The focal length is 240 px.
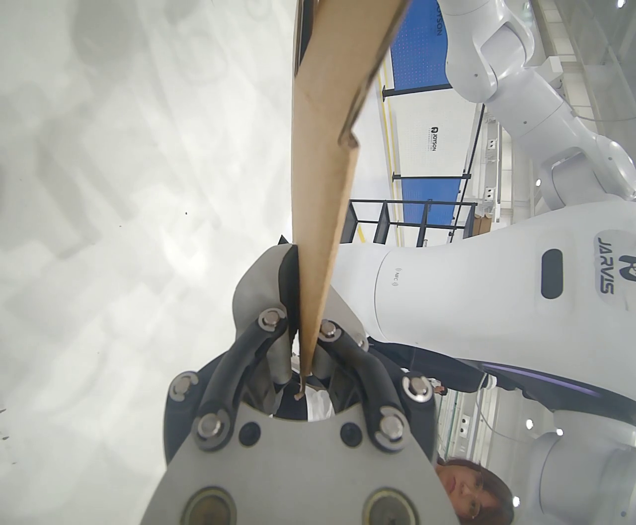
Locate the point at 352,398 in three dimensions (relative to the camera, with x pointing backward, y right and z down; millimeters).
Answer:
(-74, 15, 42)

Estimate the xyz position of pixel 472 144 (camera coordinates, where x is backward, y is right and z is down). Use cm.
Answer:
(-298.8, 220.8, -160.0)

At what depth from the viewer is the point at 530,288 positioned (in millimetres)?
298

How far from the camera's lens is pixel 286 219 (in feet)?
1.513

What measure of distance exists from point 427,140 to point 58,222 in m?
3.907

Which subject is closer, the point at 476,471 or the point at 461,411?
the point at 476,471

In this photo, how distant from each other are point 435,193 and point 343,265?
387.1 centimetres

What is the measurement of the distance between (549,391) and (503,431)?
4.851m

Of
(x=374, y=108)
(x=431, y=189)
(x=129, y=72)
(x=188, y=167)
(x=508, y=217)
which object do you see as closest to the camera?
(x=129, y=72)

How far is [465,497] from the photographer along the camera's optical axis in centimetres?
61.8

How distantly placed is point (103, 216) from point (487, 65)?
1.720 feet

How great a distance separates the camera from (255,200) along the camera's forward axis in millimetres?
371

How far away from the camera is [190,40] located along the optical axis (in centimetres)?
23.1

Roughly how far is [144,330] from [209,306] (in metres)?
0.087

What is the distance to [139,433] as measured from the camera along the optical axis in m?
0.240

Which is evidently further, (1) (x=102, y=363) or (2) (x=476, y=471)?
(2) (x=476, y=471)

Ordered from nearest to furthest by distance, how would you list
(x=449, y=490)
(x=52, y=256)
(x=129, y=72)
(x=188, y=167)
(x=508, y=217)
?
(x=52, y=256), (x=129, y=72), (x=188, y=167), (x=449, y=490), (x=508, y=217)

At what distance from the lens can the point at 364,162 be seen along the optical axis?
8.588 feet

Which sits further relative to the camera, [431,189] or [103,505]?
[431,189]

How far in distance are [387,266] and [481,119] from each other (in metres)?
3.513

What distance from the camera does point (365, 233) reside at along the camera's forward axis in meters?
2.912

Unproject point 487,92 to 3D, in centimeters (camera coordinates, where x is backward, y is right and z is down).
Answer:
(-34.9, 28.9, -27.5)

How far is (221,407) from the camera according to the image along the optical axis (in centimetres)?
6.1
